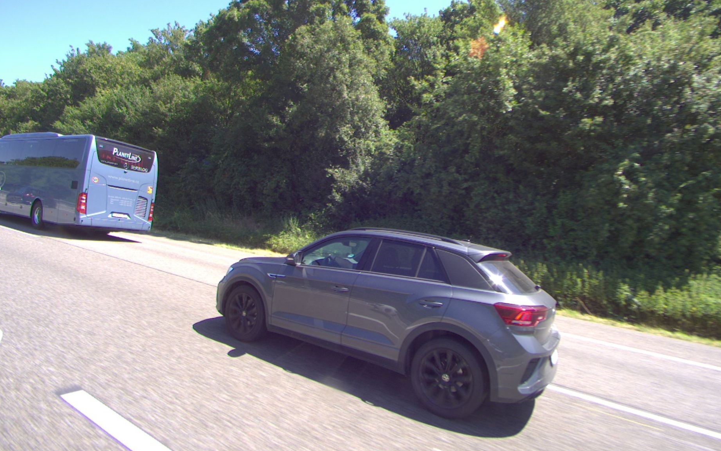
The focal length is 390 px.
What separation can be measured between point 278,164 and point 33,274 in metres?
17.5

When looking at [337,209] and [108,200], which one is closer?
[108,200]

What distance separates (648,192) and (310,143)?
1567 centimetres

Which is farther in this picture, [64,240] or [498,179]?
[498,179]

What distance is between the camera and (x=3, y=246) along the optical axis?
375 inches

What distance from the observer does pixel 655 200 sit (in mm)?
12383

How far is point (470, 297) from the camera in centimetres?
335

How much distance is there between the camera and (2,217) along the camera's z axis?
18224mm

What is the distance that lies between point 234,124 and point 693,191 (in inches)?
903

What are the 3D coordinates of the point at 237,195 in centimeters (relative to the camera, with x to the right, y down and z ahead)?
(-768, -176, 2426)

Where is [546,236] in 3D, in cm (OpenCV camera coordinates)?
(746, 44, 1541)

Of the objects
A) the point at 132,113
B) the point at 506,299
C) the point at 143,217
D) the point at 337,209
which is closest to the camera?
the point at 506,299

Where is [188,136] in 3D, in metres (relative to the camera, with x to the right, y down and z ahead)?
(-12.35, -6.13, 28.17)

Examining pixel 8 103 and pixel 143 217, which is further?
pixel 8 103

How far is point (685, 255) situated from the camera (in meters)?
12.4

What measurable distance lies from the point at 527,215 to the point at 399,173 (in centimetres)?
587

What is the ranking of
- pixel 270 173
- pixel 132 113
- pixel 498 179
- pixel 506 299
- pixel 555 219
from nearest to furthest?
pixel 506 299, pixel 555 219, pixel 498 179, pixel 270 173, pixel 132 113

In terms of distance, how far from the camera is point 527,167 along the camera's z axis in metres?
15.7

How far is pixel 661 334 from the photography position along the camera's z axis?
9.53m

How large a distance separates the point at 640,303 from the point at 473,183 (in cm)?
731

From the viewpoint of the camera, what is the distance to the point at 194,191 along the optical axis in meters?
25.7

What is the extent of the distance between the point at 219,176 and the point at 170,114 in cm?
628

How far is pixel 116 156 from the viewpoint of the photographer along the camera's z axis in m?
12.6
